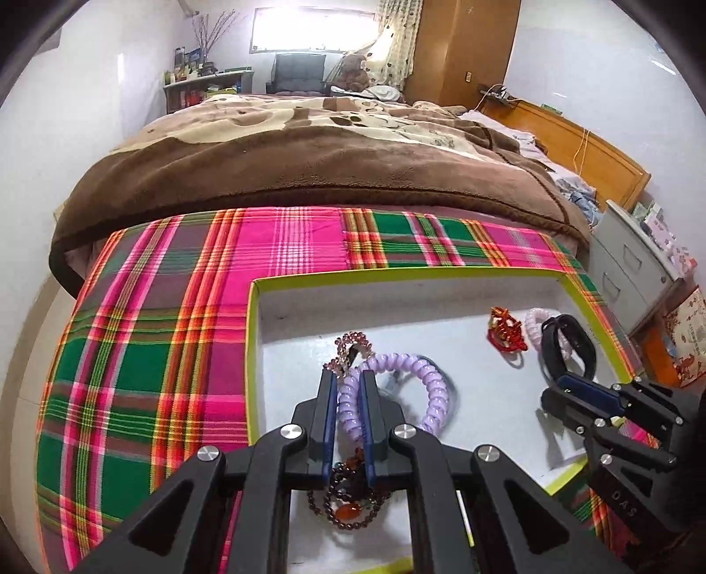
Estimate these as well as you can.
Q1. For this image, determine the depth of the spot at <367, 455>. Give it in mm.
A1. 71 mm.

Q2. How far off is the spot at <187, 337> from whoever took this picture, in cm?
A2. That's 15.1 cm.

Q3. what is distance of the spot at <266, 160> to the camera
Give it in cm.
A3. Roughly 49.0 cm from the viewpoint.

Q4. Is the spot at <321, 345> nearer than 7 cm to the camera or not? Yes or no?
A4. no

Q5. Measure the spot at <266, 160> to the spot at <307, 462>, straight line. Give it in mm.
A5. It comes to 576 mm.

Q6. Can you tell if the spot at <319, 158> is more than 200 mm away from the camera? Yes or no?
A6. yes

